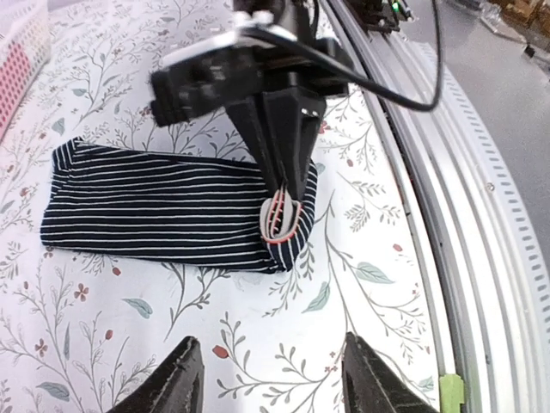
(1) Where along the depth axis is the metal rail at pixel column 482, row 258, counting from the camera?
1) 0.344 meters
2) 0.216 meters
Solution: 2)
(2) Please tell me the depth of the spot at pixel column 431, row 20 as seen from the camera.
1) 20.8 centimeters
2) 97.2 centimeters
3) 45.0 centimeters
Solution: 3)
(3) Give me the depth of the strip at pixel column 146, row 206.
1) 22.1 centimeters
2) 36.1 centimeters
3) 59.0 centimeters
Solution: 1)
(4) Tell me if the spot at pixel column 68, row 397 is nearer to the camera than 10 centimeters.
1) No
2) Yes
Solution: 1)
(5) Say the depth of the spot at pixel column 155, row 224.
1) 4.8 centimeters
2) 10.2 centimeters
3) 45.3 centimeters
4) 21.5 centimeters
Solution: 4)
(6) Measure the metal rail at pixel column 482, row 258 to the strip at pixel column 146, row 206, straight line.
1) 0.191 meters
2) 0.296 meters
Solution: 2)
